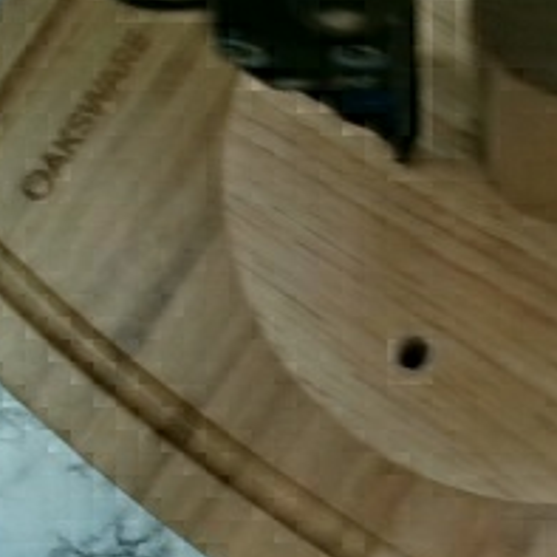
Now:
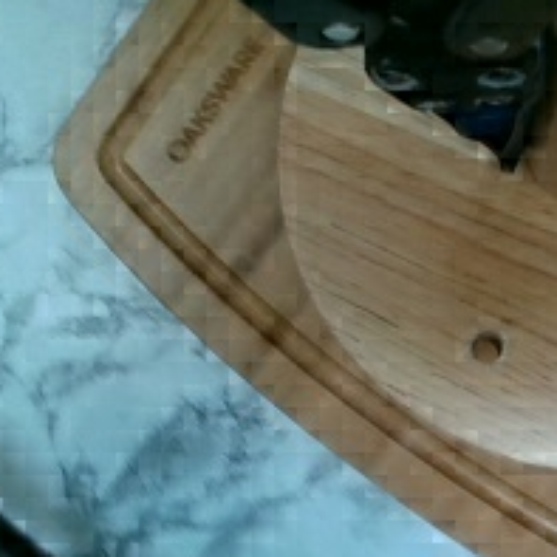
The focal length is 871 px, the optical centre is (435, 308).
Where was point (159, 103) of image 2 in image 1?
[12, 125]
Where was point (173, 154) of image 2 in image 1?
[31, 190]
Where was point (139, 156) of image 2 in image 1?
out of view
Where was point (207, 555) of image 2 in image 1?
out of view
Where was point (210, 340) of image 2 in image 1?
[86, 448]
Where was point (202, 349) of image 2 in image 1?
[80, 463]
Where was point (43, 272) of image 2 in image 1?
out of view
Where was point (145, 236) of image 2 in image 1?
out of view
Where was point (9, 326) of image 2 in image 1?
out of view
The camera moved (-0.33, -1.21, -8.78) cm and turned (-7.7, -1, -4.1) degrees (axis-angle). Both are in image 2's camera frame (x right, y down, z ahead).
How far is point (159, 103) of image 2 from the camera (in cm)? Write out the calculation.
Match in image 1: (12, 125)
Lens distortion: small
With the camera's turn undone = (12, 125) rotated by (7.7, 1, 4.1) degrees = (33, -30)
Shift in y = -30 − 103 = -133 px
Pixels from centre = -30 − 308 = -338 px
Depth = (focal length × move down − pixels from centre × move ahead) / shift = (871 × (-1.21) − (-338) × (-8.78)) / (-133) = (-1053.91 − 2967.64) / (-133) = -4021.55 / (-133) = 30.2 cm
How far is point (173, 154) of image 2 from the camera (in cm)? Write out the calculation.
Match in image 1: (31, 190)
Lens distortion: small
With the camera's turn undone = (31, 190) rotated by (7.7, 1, 4.1) degrees = (51, 40)
Shift in x = 51 − 173 = -122 px
Pixels from centre = 51 − 435 = -384 px
Depth = (focal length × move right − pixels from centre × move ahead) / shift = (871 × (-0.33) − (-384) × (-8.78)) / (-122) = (-287.43 − 3371.52) / (-122) = -3658.95 / (-122) = 30.0 cm
